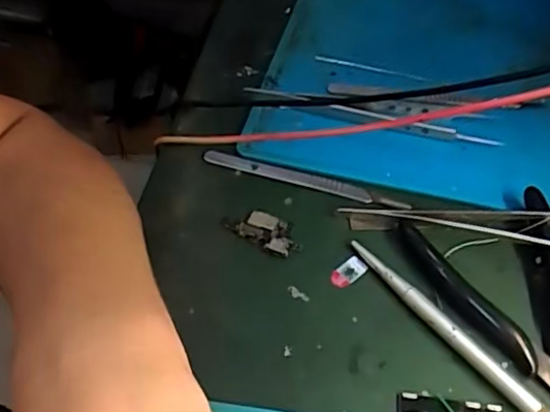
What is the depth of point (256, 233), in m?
0.313
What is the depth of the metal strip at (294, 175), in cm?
33.7
